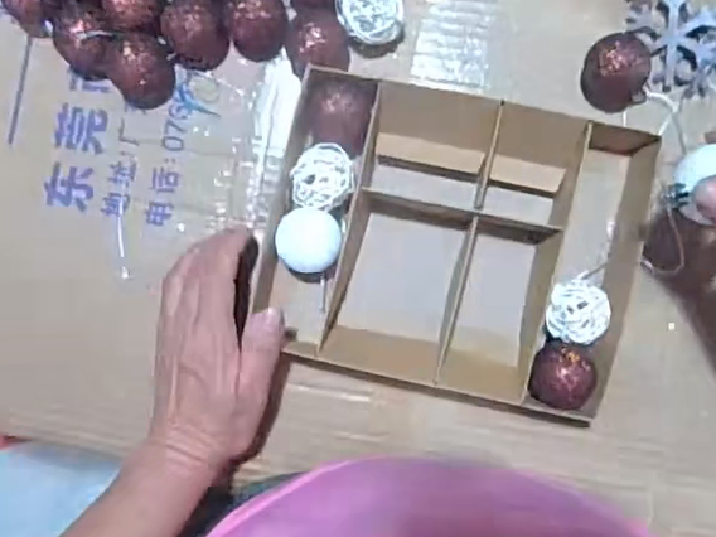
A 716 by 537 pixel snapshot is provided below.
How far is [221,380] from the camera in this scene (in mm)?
419

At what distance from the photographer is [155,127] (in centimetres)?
47.5

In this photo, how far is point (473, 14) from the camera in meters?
0.47

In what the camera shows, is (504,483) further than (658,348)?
No

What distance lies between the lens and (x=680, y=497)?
0.46 meters

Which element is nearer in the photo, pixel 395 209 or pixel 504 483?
pixel 504 483

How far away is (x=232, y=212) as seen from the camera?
475 millimetres

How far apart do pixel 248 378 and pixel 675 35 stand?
1.053ft

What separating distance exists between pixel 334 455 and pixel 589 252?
0.656 feet

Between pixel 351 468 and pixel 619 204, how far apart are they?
22.5cm

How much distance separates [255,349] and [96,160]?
0.17 m

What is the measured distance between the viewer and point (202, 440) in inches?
16.31

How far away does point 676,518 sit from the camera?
455mm

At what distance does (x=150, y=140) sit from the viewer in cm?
47.6

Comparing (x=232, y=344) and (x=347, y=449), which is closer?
(x=232, y=344)

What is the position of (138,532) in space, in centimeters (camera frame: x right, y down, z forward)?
(-11.3, 13.6, 38.7)

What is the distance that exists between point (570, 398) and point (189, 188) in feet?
0.86

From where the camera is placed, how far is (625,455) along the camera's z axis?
0.46 m

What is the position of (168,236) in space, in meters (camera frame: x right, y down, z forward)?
(-0.119, -0.020, 0.473)

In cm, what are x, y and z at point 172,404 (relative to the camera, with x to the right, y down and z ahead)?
(-10.7, 7.8, 43.1)

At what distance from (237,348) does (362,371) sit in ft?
0.24
